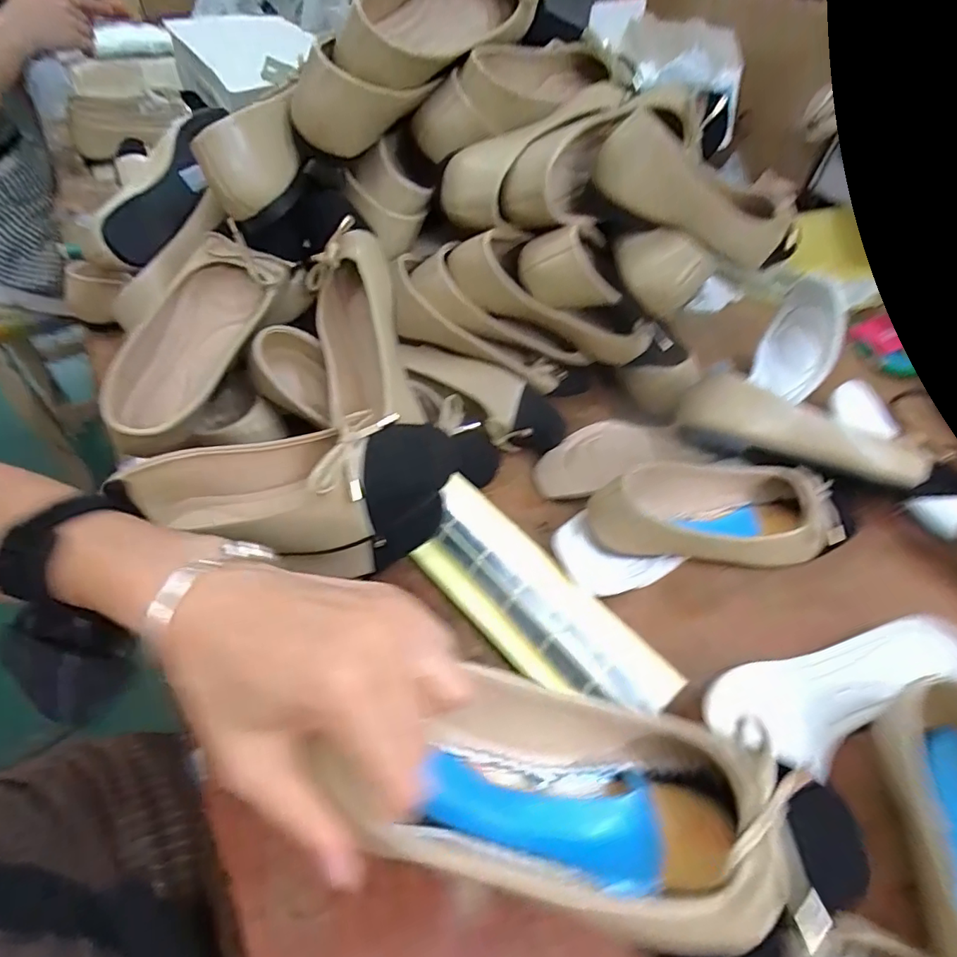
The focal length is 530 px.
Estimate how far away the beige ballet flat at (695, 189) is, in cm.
46.2
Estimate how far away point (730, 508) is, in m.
0.41
